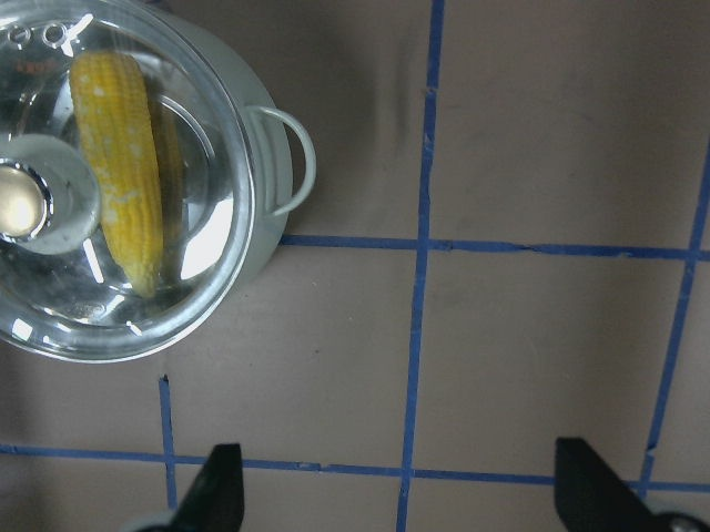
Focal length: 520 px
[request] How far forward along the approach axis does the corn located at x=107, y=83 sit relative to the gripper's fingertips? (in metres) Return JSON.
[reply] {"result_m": 0.205}
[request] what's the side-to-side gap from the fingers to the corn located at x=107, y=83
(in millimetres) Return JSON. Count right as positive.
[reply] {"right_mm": -181}
